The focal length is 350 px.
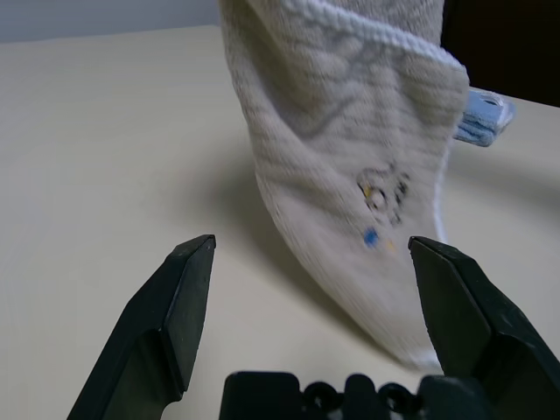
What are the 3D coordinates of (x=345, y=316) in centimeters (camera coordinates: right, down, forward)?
(4.6, 7.2, 24.2)

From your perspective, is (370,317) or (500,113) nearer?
(370,317)

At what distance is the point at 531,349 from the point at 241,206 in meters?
0.284

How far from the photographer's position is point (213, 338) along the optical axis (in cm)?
22.2

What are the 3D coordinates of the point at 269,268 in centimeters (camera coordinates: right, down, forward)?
(-0.8, 4.4, 27.4)

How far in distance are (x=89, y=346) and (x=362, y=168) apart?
0.199 meters

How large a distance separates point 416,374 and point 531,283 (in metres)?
0.159

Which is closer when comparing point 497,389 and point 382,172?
point 497,389

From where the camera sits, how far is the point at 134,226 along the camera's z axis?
302 mm

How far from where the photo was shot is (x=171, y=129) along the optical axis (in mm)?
463

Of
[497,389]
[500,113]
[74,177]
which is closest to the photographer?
[497,389]

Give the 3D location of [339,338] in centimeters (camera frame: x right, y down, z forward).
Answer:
(3.9, 8.3, 22.7)

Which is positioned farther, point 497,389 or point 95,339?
point 95,339

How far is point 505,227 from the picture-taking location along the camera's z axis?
0.347 meters

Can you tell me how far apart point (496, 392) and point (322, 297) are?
0.180 meters

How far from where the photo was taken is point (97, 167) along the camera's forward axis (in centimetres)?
37.3

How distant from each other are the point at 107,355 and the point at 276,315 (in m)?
0.182

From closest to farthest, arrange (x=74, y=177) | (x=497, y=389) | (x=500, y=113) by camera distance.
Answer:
(x=497, y=389) → (x=74, y=177) → (x=500, y=113)

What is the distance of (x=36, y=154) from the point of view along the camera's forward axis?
387 mm

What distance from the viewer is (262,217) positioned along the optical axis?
32.5 cm

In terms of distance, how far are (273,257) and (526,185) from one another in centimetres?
34.5

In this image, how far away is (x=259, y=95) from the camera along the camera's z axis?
19.0 cm

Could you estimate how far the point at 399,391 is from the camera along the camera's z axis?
0.059 metres
